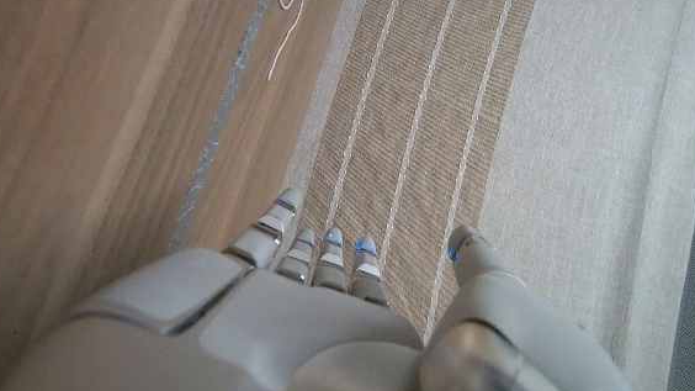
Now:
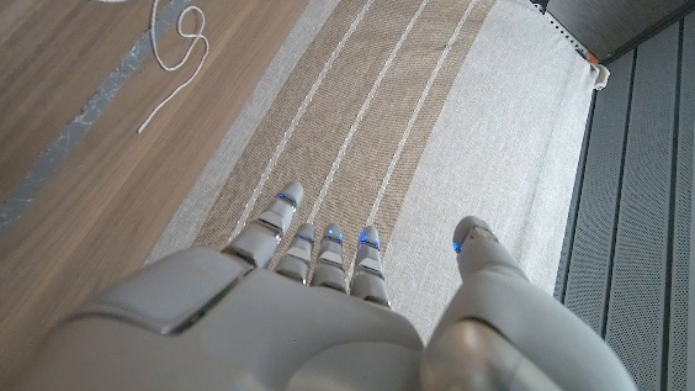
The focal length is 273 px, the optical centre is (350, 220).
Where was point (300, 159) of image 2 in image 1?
[388, 96]
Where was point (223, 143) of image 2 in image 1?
[314, 96]
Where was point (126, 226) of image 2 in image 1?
[261, 178]
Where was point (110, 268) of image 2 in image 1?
[253, 218]
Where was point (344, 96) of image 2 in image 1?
[424, 17]
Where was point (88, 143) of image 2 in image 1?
[242, 88]
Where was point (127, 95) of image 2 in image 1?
[261, 37]
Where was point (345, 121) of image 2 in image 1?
[429, 44]
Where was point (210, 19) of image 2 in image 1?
out of view
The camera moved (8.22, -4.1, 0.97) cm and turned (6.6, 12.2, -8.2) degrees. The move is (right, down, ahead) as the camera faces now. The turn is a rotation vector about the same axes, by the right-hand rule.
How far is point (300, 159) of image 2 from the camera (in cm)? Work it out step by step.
Same point in image 1: (388, 96)
Lens distortion: small, but non-square pixels can throw off triangulation
Depth ≈ 52.4 cm
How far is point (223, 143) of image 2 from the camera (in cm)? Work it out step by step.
Same point in image 1: (314, 96)
Lens distortion: small, but non-square pixels can throw off triangulation
Depth ≈ 48.8 cm
